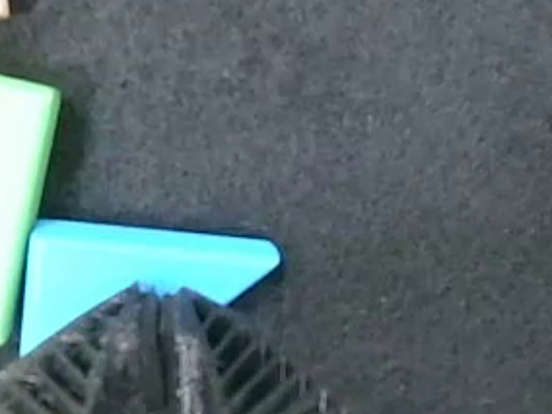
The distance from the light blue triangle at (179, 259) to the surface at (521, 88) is 5.7 cm.
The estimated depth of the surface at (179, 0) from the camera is 12.7 cm.
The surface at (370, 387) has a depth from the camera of 13.6 cm.
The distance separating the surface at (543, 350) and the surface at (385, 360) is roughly 2.5 cm.
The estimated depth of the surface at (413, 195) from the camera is 13.3 cm.
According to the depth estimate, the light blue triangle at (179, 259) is 12.5 cm from the camera.
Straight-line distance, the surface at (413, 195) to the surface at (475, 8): 2.9 cm.
